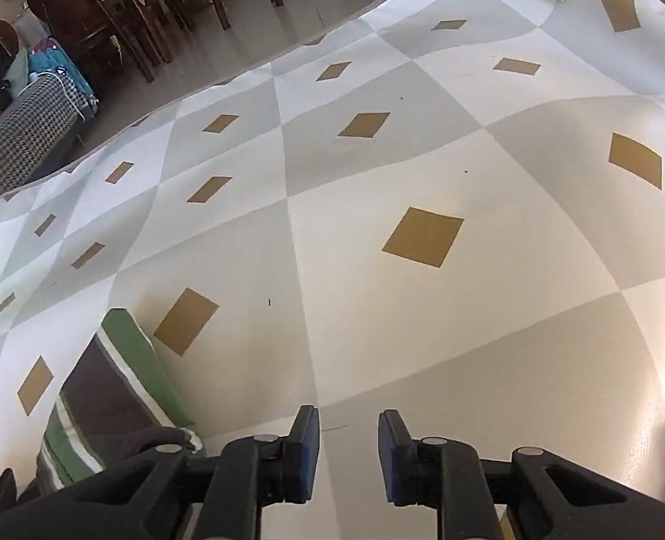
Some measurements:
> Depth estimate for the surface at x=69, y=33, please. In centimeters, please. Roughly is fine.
172 centimeters
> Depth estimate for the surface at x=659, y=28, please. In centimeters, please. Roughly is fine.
30 centimeters
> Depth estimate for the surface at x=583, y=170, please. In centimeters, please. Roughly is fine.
26 centimeters
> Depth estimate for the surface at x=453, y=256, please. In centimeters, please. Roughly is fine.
26 centimeters
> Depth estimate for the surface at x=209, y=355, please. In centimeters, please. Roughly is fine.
27 centimeters
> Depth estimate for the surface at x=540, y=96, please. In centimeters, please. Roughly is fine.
34 centimeters
